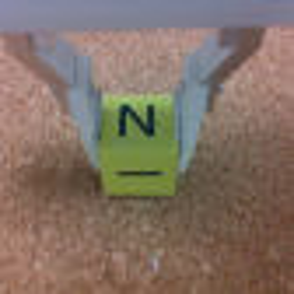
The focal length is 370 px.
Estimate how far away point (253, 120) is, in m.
0.236
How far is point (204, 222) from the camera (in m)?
0.195
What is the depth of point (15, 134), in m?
0.232
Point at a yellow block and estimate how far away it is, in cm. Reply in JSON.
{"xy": [138, 152], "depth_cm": 16.6}
